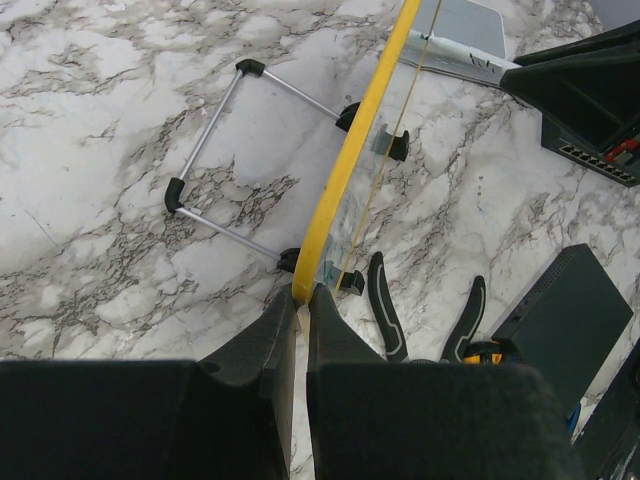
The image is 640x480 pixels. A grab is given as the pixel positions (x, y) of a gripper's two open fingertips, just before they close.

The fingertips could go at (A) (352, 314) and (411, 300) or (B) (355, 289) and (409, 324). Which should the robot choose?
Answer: A

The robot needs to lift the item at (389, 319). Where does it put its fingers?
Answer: [[356, 317], [406, 299]]

